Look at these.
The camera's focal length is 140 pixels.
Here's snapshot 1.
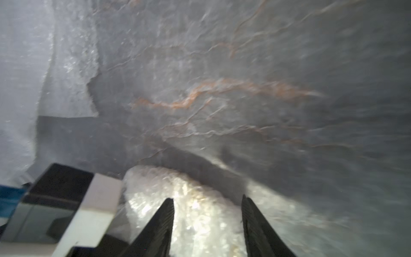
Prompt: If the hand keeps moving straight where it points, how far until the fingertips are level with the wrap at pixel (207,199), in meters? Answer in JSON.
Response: {"value_m": 0.023}

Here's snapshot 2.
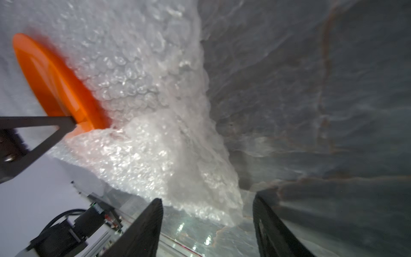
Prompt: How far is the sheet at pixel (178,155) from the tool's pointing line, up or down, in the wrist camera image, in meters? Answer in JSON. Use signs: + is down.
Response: {"down_m": -0.022}

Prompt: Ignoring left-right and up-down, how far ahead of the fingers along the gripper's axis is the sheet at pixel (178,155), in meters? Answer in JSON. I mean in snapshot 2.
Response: {"value_m": 0.024}

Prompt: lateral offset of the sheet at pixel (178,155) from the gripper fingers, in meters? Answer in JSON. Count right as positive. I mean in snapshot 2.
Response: {"right_m": -0.020}

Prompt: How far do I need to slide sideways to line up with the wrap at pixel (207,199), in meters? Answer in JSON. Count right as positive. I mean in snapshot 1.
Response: {"right_m": 0.002}

